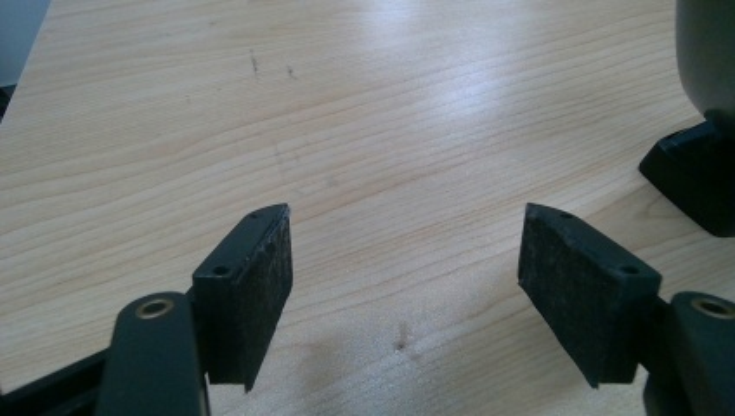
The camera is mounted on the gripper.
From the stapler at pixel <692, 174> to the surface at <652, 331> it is 5 in.
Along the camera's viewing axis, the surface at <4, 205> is 7 in out.
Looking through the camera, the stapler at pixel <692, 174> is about 6 in away.
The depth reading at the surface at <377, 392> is 5 in.
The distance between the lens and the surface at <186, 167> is 7 in.
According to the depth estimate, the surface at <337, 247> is 6 in from the camera.
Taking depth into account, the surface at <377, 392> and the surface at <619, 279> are 3 in apart.
